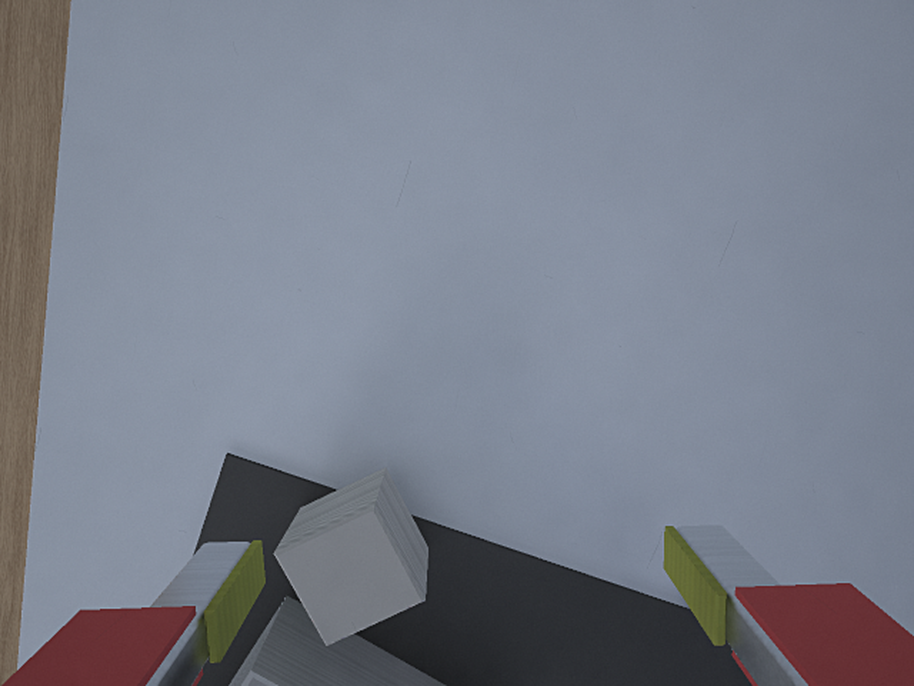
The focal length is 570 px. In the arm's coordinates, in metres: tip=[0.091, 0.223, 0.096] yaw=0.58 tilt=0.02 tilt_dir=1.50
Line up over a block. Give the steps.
Block: pixel (354, 556)
Where the gripper would land: (454, 409)
Error right in the picture: about -0.045 m
Error up in the picture: about -0.048 m
Picture right, in the arm's axes = (cos(yaw), sin(yaw)) = (cos(0.58), sin(0.58)) = (0.836, 0.548)
Picture up, in the arm's axes = (-sin(yaw), cos(yaw)) = (-0.548, 0.836)
Move = error right * picture right + error up * picture up = -0.045 * (0.836, 0.548) + (-0.048) * (-0.548, 0.836) = (-0.011, -0.065) m
New position = tip + move = (0.091, 0.223) + (-0.011, -0.065) = (0.080, 0.158) m
Distance to move = sqrt((-0.011)^2 + (-0.065)^2) = 0.066 m
Lined up before the move (within 0.02 m)? 0.066 >= 0.02, so no
